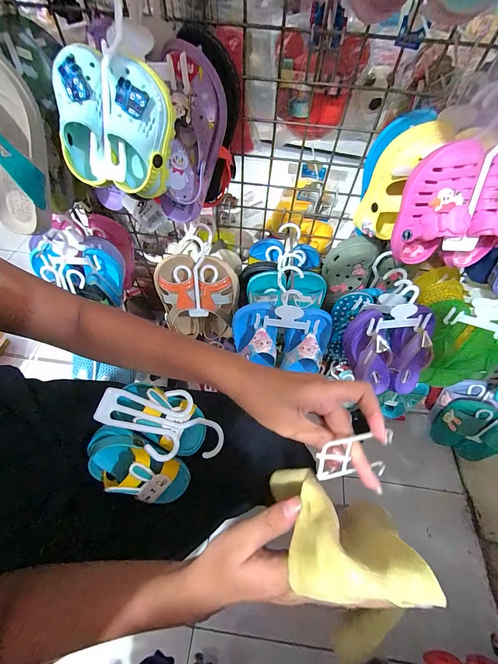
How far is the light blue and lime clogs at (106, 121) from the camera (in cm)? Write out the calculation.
Opposite edges: (123, 55), (124, 192)
Real span ≈ 15.0 cm
Apparent span = √((124 - 123)² + (192 - 55)²) = 137 px
Focal length ≈ 280 px
Depth = focal length · real span / apparent span = 280 · 15.0 / 137 = 30.7 cm
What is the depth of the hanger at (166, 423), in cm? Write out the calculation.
Opposite edges: (109, 387), (215, 456)
Real span ≈ 16.0 cm
Apparent span = √((215 - 109)² + (456 - 387)²) = 126 px
Depth = focal length · real span / apparent span = 280 · 16.0 / 126 = 35.6 cm
